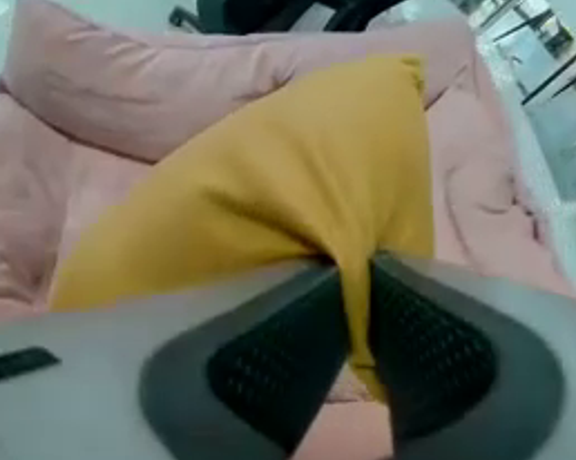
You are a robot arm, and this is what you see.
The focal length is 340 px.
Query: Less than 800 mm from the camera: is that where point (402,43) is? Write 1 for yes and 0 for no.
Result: 1
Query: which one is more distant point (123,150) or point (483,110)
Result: I'd go with point (123,150).
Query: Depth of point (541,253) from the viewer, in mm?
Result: 324 mm from the camera.
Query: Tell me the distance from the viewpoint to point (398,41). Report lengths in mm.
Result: It's about 413 mm away.
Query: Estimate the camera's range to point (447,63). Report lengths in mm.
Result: About 411 mm from the camera.
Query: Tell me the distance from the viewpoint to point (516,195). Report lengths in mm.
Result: Estimated at 365 mm.
